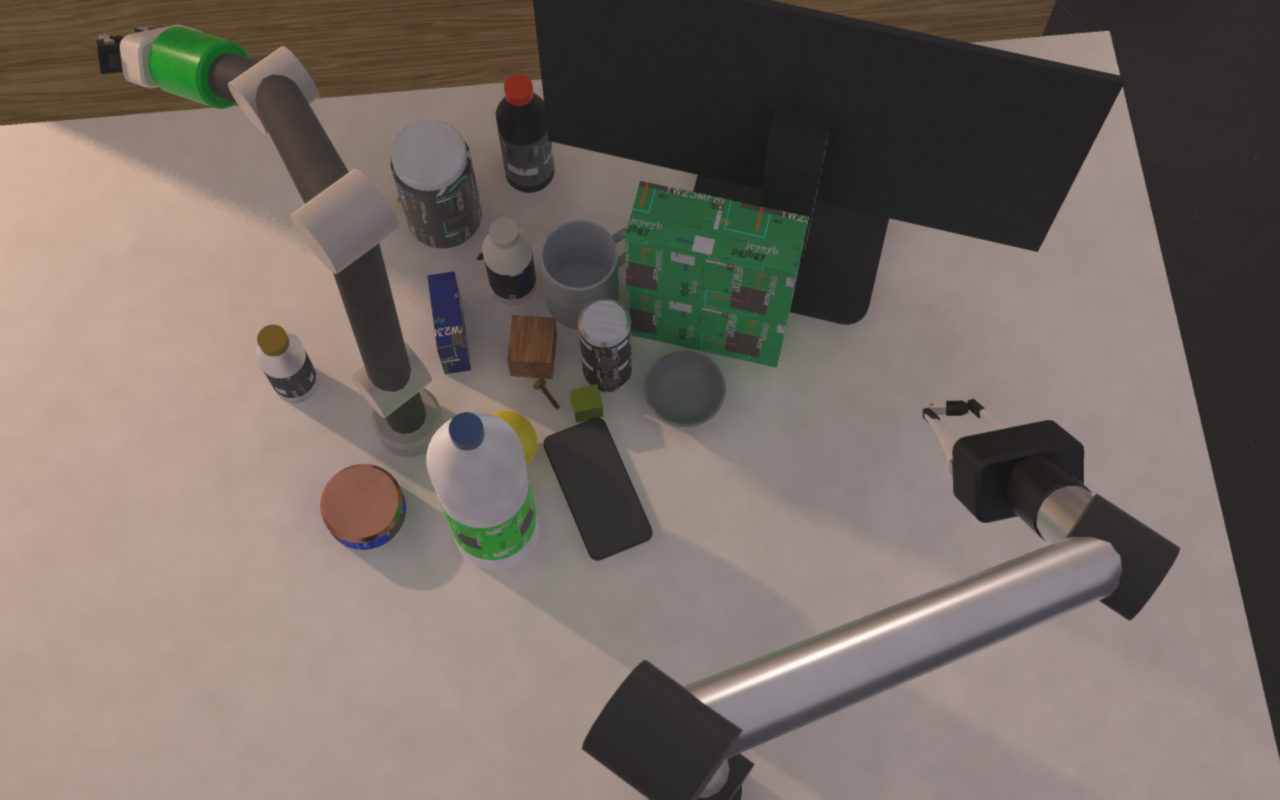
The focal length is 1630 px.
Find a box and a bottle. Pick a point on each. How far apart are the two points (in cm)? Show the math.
Box: at (449, 322), depth ≈ 170.2 cm
Bottle: at (509, 262), depth ≈ 169.6 cm
Offset in the image plane ≈ 8.9 cm
Depth offset = 170.2 − 169.6 = 0.6 cm
Total distance = √(offset in the image plane² + depth offset²) = √(8.9² + 0.6²) = 8.9 cm
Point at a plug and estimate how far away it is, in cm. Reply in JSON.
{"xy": [950, 407], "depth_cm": 142.6}
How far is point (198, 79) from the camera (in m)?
1.49
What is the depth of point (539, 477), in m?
1.72
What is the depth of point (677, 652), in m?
1.65
